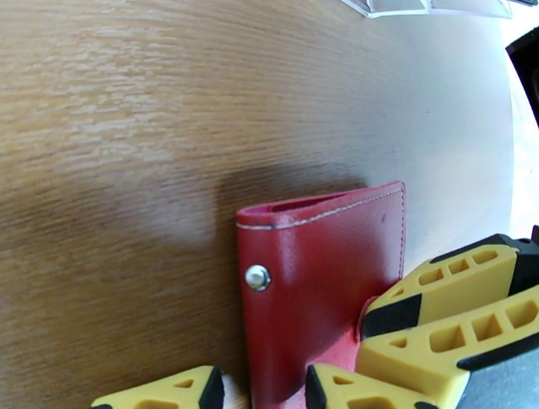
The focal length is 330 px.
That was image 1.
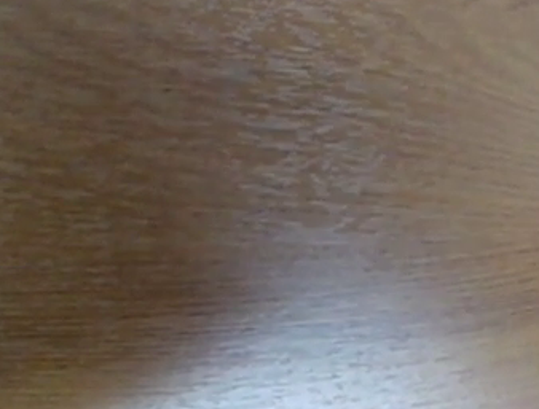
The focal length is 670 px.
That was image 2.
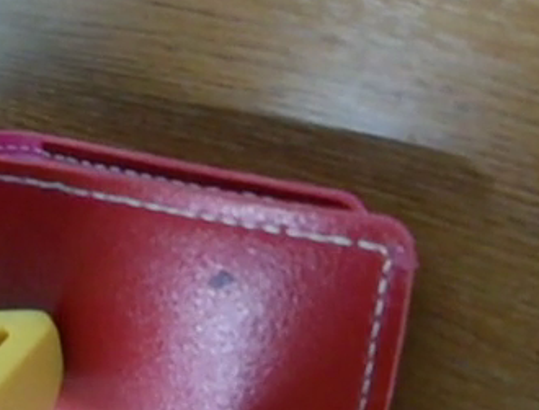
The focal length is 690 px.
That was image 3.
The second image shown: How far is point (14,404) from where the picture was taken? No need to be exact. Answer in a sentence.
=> The z-distance from the camera to point (14,404) is 0.12 meters.
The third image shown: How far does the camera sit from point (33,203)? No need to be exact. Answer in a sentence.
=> The camera's distance to point (33,203) comes out to 0.10 meters.
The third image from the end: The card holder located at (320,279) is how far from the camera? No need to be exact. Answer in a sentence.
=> The camera is separated from the card holder located at (320,279) by 0.09 meters.
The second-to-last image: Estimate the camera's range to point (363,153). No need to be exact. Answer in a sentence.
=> From the lens, point (363,153) is about 0.13 meters away.
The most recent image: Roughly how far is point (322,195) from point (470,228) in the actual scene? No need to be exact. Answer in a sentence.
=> The vector from point (322,195) to point (470,228) has a length of 0.02 meters.
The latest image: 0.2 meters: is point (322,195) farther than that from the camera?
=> no
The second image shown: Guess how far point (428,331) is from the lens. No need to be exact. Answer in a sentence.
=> Point (428,331) has a depth from the camera of 0.14 meters.
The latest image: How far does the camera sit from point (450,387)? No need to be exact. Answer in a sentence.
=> The range from the camera to point (450,387) is 0.10 meters.
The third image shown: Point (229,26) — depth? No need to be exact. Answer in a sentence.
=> The camera sees point (229,26) at a depth of 0.10 meters.
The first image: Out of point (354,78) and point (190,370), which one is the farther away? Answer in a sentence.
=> Ranking point (354,78) and point (190,370) by depth, the farther comes out as point (354,78).
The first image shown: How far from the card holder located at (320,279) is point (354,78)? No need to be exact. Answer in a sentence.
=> In the real scene, point (354,78) and the card holder located at (320,279) are separated by 0.07 meters, point to point.
